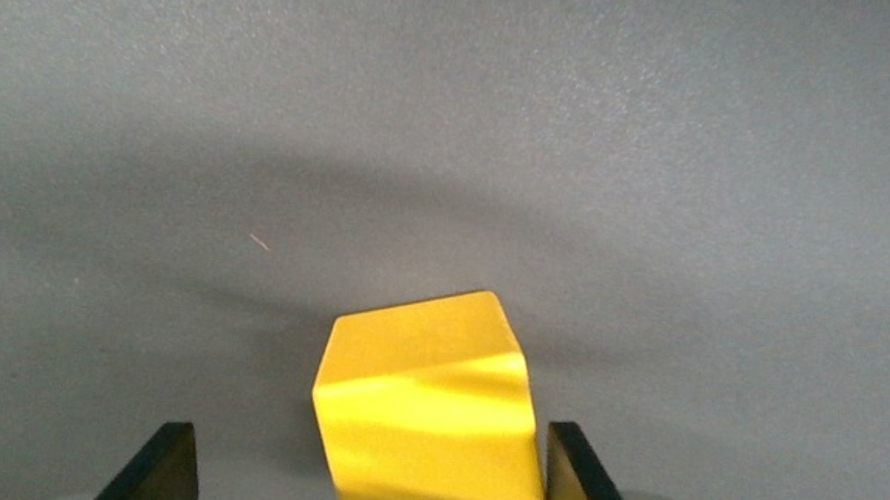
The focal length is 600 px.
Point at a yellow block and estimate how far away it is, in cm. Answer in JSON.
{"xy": [420, 392], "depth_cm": 13.2}
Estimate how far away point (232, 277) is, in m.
0.178
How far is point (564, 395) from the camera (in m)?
0.187
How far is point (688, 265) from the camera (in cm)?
17.9
